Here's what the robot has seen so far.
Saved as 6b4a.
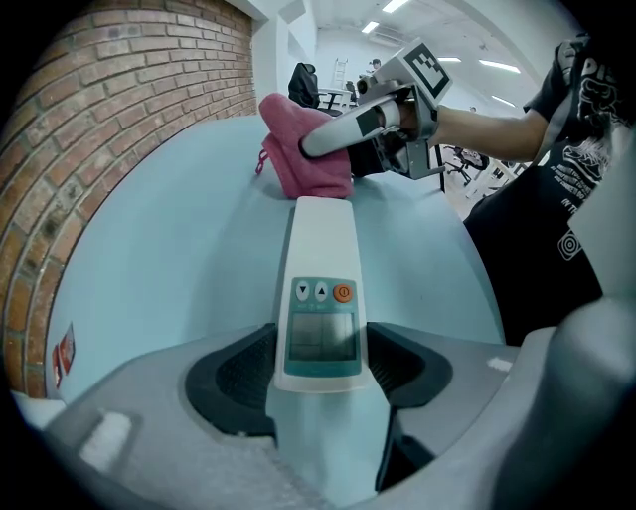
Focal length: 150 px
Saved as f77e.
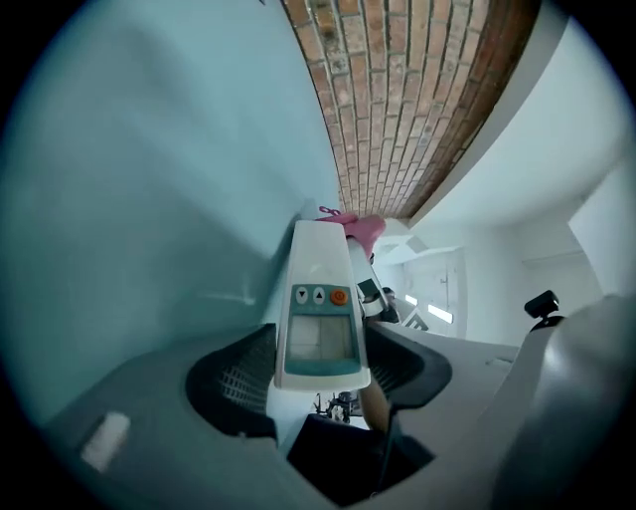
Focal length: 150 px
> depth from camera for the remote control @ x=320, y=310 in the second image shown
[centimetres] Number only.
9.2
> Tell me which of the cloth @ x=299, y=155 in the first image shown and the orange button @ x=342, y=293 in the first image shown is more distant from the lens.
cloth
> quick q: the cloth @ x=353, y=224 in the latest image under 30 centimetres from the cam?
Yes.
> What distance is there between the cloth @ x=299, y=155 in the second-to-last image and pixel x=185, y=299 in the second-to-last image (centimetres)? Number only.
16.5
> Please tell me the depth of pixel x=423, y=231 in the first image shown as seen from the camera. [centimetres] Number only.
16.4
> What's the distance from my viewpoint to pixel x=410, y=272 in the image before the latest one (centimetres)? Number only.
13.2
